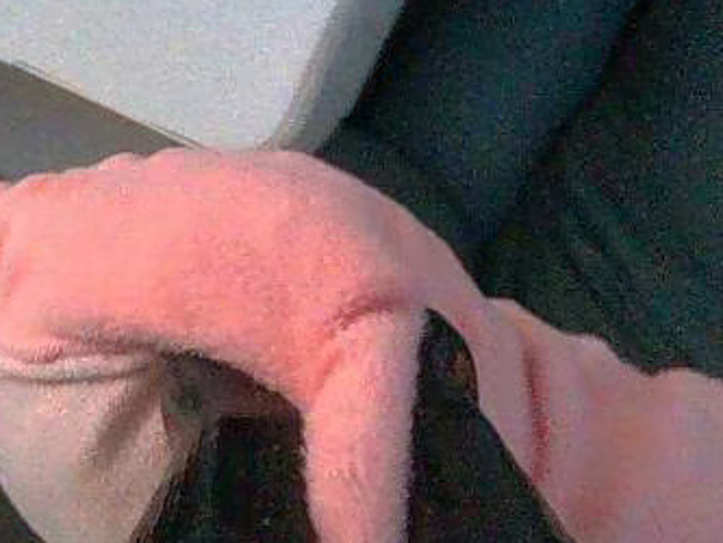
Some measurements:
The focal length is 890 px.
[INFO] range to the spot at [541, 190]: 0.738 m
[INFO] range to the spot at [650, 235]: 0.686 m
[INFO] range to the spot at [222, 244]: 0.084 m
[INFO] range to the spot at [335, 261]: 0.078 m
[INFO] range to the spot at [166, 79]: 0.343 m
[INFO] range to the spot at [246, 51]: 0.339 m
